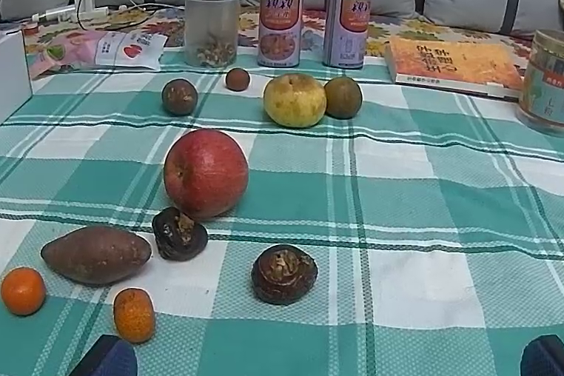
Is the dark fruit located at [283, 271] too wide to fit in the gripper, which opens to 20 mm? yes
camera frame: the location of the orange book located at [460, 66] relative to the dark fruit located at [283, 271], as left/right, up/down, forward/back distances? 231 mm right, then 253 mm up, then 371 mm forward
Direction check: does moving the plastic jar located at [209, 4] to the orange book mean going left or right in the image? right
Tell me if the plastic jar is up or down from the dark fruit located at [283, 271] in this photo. up
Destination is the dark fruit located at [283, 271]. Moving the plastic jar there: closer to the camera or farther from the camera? closer
